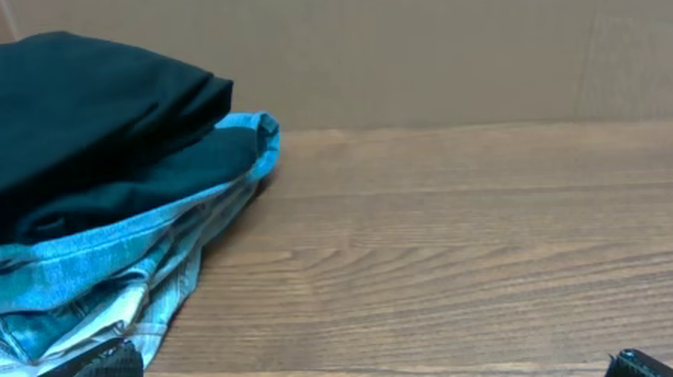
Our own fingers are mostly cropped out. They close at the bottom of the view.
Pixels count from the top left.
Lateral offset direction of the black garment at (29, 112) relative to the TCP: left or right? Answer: Left
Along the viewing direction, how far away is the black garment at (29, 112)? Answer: Approx. 11.8 inches
